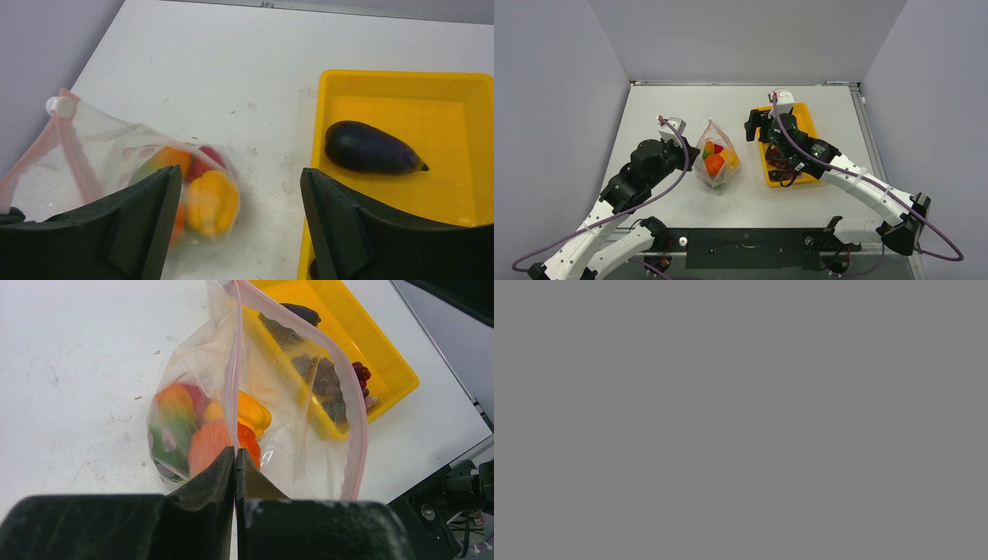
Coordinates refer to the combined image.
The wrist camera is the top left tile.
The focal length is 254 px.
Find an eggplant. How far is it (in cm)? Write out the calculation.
Location: (370, 149)
Edges: (325, 142), (418, 156)
Size in the image = √((418 − 325)² + (156 − 142)²) = 94 px
True size ≈ 13.1 cm
Distance = focal length × true size / size in the image = 254 × 13.1 / 94 = 35.4 cm
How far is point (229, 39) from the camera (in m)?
0.588
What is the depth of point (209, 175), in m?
0.362
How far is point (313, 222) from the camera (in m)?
0.124
